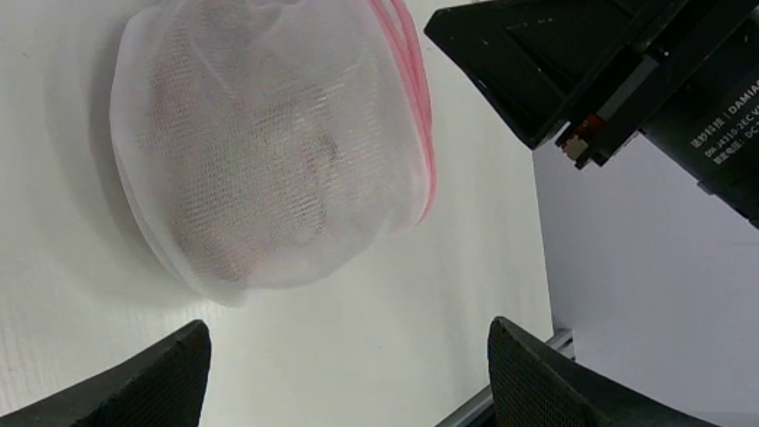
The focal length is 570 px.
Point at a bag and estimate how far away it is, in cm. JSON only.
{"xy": [272, 112], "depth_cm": 25.8}
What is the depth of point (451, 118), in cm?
59.3
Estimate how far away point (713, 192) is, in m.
0.220
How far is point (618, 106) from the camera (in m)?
0.216
